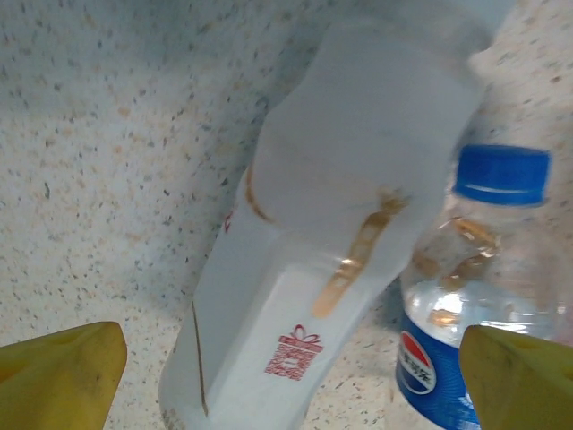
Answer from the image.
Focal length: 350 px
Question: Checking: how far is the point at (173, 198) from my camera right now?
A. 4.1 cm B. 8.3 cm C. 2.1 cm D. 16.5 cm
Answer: D.

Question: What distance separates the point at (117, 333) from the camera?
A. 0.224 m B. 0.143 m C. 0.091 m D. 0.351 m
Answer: C.

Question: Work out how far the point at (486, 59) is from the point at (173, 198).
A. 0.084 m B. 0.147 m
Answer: B.

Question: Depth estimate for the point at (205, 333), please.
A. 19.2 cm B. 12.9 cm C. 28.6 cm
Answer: B.

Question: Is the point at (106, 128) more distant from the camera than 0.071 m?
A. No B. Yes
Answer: B.

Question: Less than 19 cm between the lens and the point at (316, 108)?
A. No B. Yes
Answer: B.

